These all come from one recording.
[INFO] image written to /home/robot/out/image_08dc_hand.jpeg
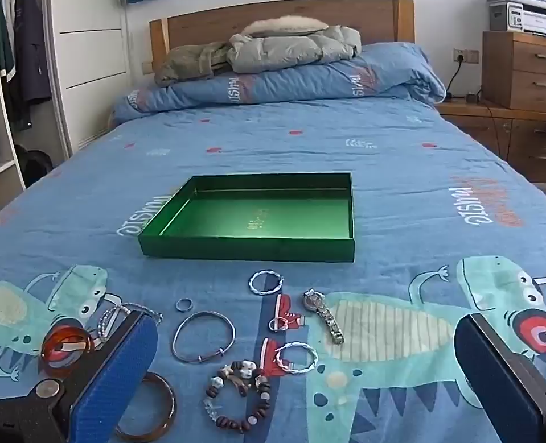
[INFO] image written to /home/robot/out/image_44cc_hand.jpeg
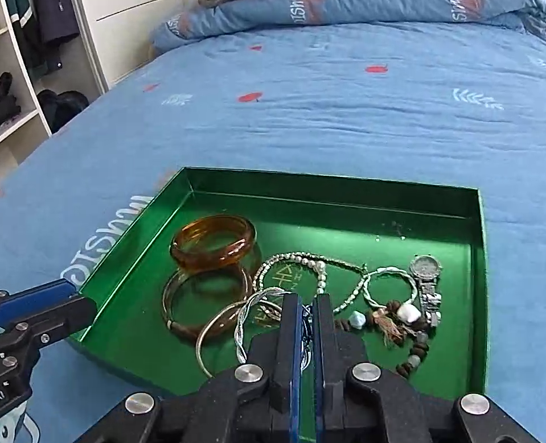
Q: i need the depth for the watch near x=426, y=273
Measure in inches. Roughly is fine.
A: 9 inches
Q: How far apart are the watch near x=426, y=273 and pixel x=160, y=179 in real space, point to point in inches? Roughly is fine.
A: 13 inches
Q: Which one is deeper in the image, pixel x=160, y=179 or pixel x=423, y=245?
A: Pixel x=160, y=179
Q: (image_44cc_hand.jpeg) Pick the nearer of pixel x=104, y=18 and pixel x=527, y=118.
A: Pixel x=527, y=118
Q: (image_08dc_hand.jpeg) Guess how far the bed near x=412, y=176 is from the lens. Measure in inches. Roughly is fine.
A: 26 inches
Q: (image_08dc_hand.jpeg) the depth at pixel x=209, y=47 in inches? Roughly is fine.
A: 61 inches
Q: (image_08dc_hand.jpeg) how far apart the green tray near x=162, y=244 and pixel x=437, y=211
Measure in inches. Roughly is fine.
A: 17 inches
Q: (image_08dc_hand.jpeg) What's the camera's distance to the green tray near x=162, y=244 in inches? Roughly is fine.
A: 19 inches
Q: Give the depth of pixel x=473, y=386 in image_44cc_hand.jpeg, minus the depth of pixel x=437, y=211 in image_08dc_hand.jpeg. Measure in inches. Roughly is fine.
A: -14 inches
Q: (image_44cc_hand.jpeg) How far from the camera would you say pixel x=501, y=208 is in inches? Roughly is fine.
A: 11 inches
